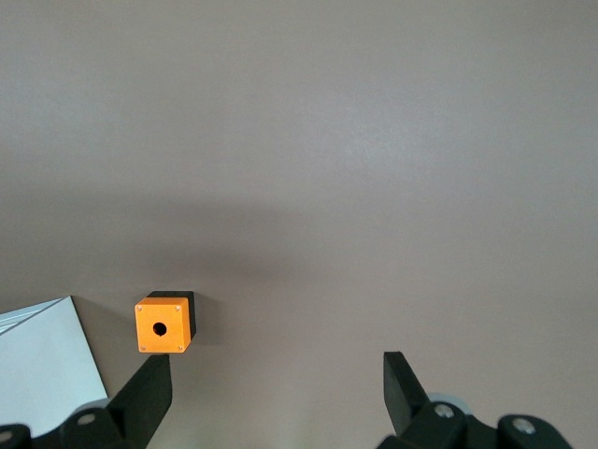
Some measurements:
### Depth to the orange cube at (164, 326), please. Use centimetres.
about 56.2 centimetres

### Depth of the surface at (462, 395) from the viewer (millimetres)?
about 625 millimetres

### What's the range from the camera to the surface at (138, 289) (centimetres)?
about 60.6 centimetres

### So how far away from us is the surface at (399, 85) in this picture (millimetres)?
about 540 millimetres

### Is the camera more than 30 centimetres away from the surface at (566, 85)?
yes

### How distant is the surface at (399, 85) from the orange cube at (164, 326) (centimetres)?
about 51.5 centimetres

